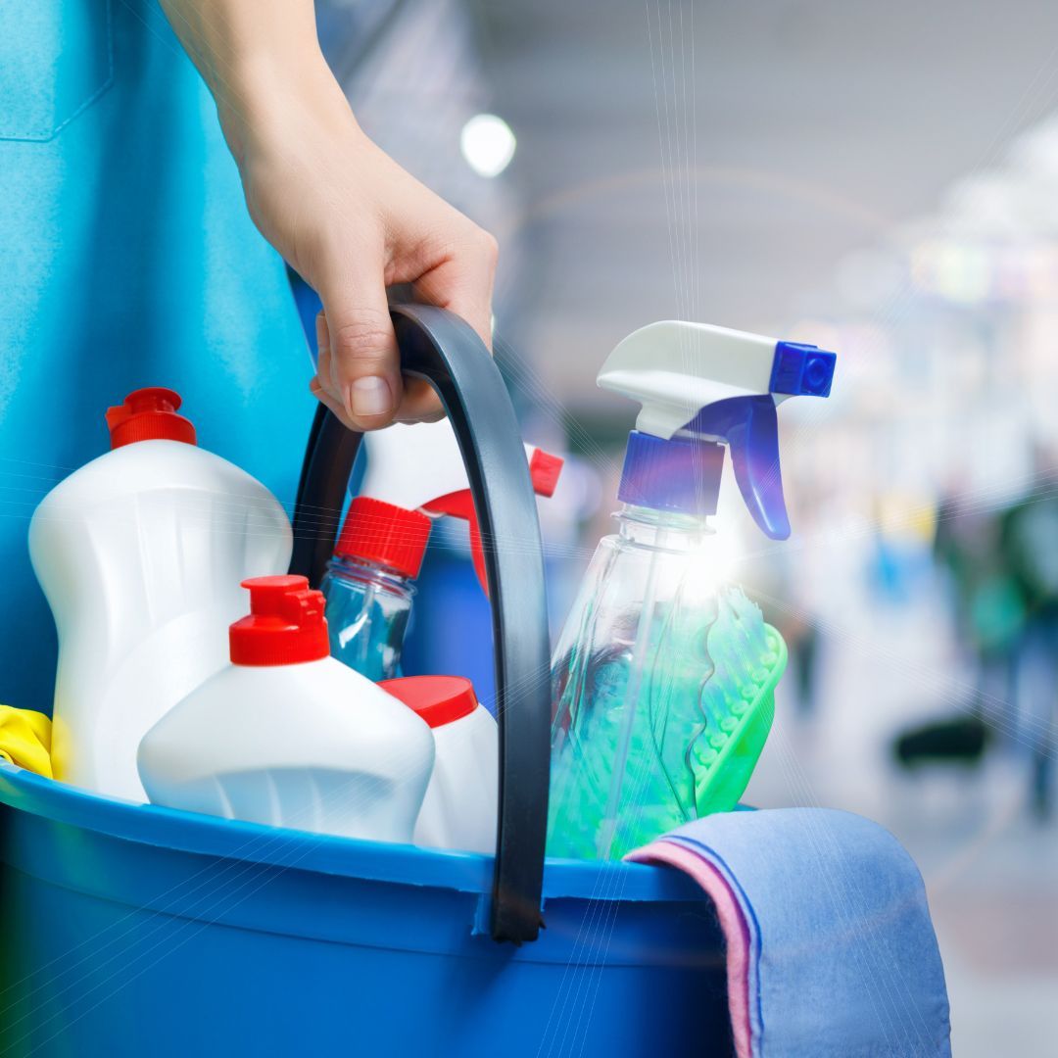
Question: Can I get the width of the second white bottle at pixel (291, 733)?
A) 2.6 cm
B) 9.7 cm
C) 18.6 cm
D) 5.0 cm
Answer: B)

Question: From this photo, how wide is the white detergent bottle at pixel (144, 582)?
A) 3.6 cm
B) 9.8 cm
C) 5.9 cm
Answer: B)

Question: The spray bottle at pixel (675, 596) — how wide is it in reality?
A) 8.5 cm
B) 5.9 cm
C) 4.1 cm
Answer: A)

Question: Which has more distance from the camera: the second white bottle at pixel (291, 733) or the white detergent bottle at pixel (144, 582)?
A) the white detergent bottle
B) the second white bottle
Answer: A)

